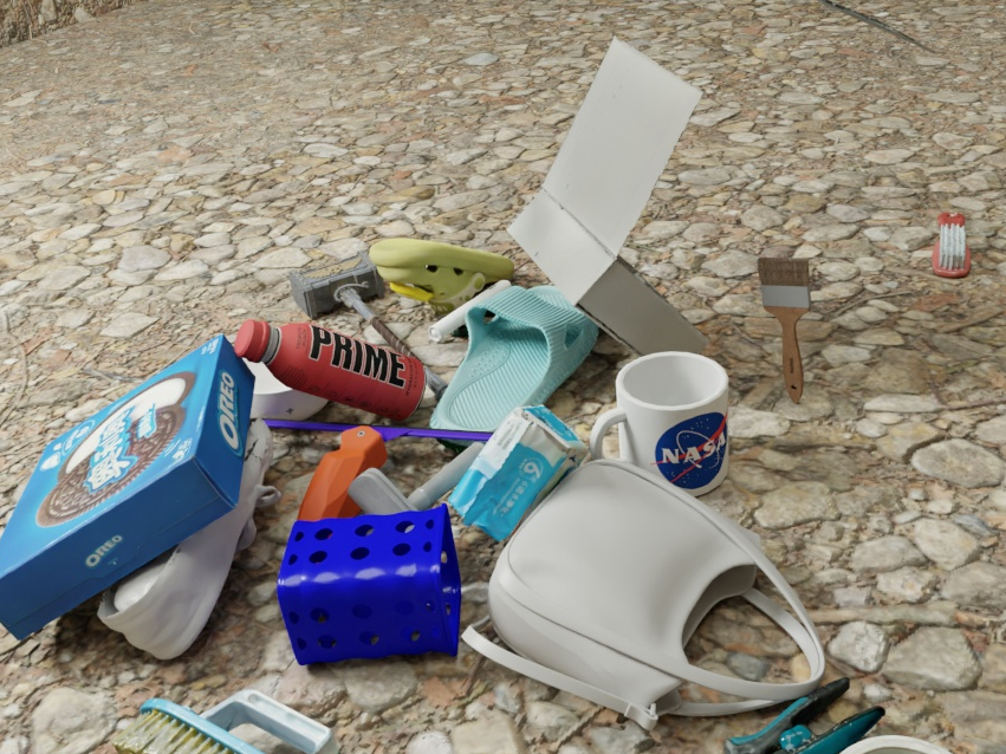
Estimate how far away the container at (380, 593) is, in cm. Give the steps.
Edge pixels: (276, 585), (461, 585)
Actual span: about 13.3 cm
Span in pixels = 461 - 276 = 185 px
Focal length: about 1080 px
Distance = focal length * actual span / span in pixels = 1080 * 13.3 / 185 = 77.6 cm
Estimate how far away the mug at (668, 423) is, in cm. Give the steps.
Edge pixels: (689, 352), (690, 494)
Actual span: about 11.9 cm
Span in pixels = sqrt((690 - 689)^2 + (494 - 352)^2) = 142 px
Distance = focal length * actual span / span in pixels = 1080 * 11.9 / 142 = 90.5 cm
